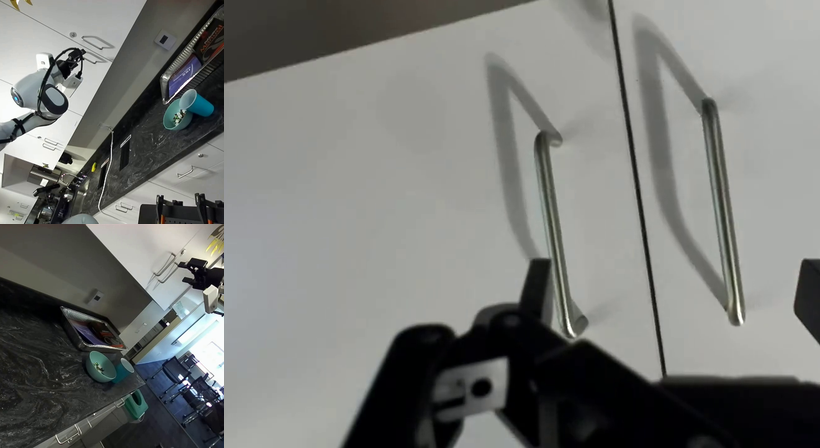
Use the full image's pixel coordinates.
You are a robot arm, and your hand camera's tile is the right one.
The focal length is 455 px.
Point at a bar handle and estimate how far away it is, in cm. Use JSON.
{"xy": [723, 212], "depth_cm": 21.9}
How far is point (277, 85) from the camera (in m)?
0.276
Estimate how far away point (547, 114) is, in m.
0.256
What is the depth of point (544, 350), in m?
0.098
